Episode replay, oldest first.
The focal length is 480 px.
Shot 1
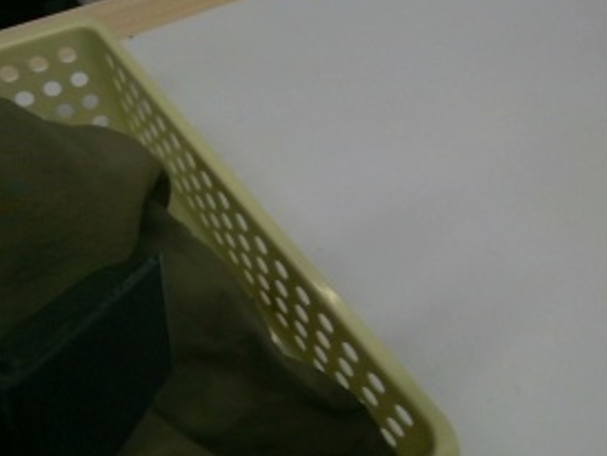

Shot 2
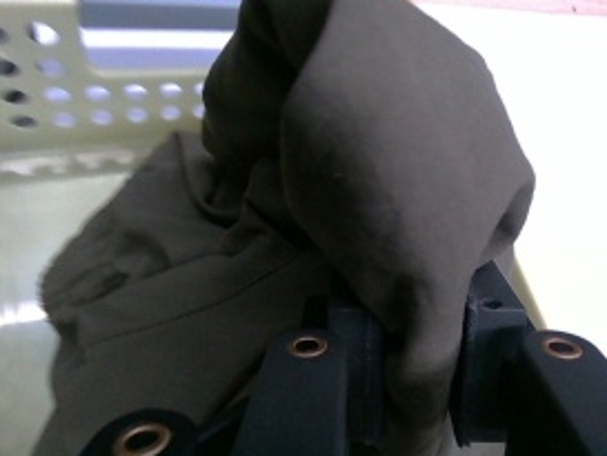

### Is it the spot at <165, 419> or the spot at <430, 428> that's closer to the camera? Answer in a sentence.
The spot at <165, 419> is closer.

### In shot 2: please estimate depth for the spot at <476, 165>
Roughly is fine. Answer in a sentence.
The depth is 8 cm.

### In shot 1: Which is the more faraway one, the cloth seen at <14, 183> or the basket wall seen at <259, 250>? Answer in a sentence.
The farther one is the basket wall.

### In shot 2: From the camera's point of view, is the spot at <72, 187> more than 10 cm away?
Yes.

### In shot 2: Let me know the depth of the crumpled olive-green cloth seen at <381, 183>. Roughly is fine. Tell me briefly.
Estimated at 7 cm.

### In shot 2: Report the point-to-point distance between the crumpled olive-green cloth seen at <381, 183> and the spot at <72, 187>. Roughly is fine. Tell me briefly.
Approximately 21 cm.

